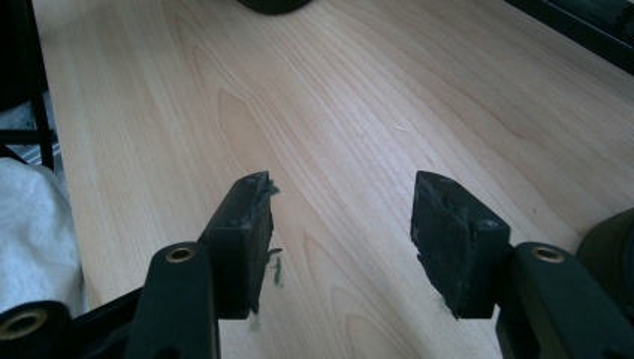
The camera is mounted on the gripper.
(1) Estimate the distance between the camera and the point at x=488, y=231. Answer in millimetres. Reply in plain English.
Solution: 69 mm, roughly.
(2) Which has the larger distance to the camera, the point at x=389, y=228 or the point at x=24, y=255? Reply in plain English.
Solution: That would be the point at x=24, y=255.
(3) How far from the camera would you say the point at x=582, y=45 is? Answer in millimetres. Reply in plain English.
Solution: Maybe 192 mm.
